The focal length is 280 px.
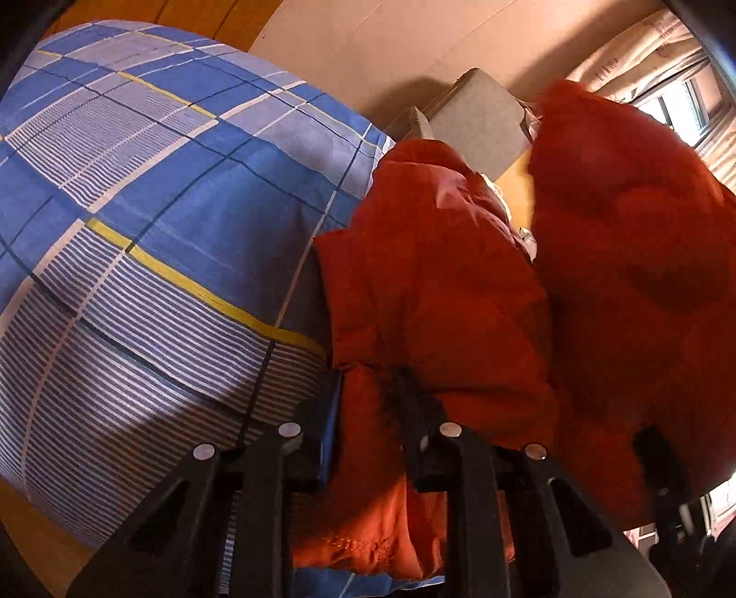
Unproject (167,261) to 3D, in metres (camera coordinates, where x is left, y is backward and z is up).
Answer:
(0.095, -0.111, 0.024)

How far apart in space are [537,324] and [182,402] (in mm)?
145

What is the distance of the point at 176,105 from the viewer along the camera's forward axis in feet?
0.507

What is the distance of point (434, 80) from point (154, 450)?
147.2 centimetres

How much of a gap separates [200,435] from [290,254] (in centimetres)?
11.0

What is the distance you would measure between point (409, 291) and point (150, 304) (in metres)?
0.113

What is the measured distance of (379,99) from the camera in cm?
104.8

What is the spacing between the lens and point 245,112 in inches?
8.18

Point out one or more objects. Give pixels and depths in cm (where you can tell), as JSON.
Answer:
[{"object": "blue plaid sheet", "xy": [152, 221], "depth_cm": 11.3}, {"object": "puffy orange jacket", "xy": [442, 295]}, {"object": "grey box", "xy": [479, 120], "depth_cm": 83.2}]

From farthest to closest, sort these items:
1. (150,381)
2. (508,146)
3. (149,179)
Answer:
(508,146)
(149,179)
(150,381)

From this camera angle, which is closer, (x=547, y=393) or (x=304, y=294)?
(x=547, y=393)

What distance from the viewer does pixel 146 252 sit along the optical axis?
0.105m

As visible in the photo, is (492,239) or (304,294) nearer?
(492,239)

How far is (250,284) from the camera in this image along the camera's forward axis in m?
0.136

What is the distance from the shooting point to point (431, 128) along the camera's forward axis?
0.818 m

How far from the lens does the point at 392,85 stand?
98.2 centimetres

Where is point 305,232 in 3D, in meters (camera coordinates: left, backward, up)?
(0.039, -0.177, 0.051)

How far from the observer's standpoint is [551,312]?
105 millimetres
